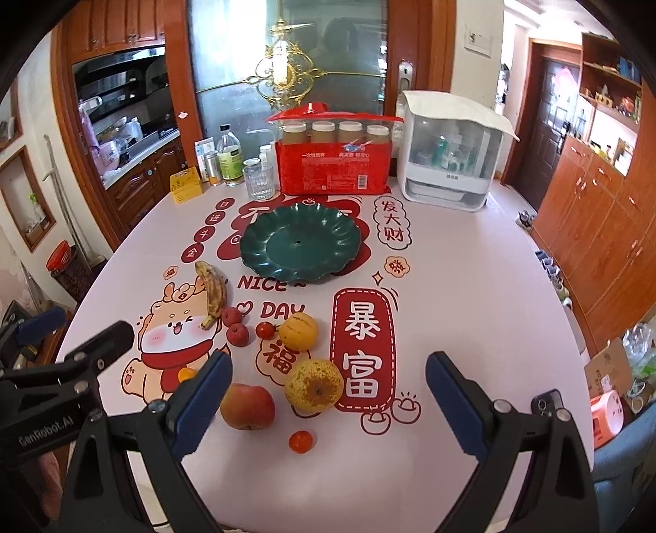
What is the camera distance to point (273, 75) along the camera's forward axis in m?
0.541

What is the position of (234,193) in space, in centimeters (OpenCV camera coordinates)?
(-28.2, -26.3, 67.7)

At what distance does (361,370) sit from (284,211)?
0.391 m

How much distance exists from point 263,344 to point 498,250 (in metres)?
0.561

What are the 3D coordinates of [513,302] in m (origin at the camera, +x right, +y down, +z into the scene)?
(0.376, 0.041, 0.408)

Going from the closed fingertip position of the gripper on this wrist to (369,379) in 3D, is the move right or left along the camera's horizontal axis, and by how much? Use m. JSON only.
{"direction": "right", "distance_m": 0.056}

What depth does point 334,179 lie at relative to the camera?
1.983ft

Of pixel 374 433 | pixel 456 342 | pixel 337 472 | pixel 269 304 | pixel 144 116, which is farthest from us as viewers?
pixel 144 116

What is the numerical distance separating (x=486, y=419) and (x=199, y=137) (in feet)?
3.139

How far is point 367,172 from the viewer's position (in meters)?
0.593

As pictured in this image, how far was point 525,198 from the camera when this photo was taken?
2.218 m

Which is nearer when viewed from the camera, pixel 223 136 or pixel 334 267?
pixel 334 267

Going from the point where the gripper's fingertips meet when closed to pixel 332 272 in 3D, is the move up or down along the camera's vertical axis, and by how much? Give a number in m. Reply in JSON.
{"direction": "up", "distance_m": 0.053}

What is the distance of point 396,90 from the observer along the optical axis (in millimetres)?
547

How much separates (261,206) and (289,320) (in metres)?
0.400

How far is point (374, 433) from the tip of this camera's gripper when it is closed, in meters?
0.223

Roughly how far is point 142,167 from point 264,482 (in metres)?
1.841

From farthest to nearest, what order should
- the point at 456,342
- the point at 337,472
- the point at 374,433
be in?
the point at 456,342, the point at 374,433, the point at 337,472

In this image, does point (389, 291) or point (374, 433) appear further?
point (389, 291)

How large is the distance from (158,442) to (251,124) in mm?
860

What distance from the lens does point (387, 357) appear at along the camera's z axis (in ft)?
1.144

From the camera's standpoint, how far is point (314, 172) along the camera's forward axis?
0.587 metres

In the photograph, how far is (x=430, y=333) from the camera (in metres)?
0.372

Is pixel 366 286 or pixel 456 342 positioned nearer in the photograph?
pixel 456 342

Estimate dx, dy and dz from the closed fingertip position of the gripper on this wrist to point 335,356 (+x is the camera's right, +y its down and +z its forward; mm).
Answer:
(9, 71, 223)

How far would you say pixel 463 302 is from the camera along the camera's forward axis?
411 mm

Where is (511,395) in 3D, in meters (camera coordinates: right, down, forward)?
(0.289, 0.180, 0.288)
